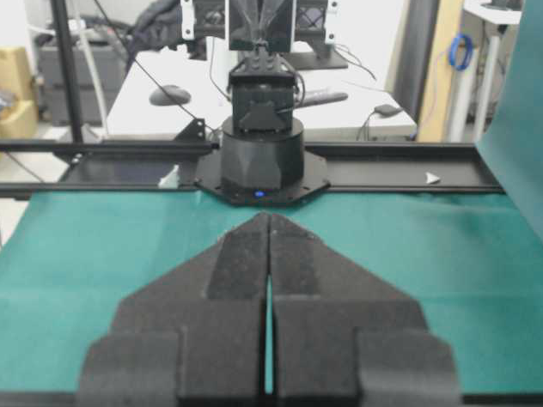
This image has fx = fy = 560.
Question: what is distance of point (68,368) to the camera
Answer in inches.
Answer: about 20.0 inches

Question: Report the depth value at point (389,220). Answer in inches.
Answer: about 30.0 inches

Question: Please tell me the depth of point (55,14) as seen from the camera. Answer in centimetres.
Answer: about 89.5 centimetres

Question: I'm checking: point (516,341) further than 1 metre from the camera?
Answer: nope

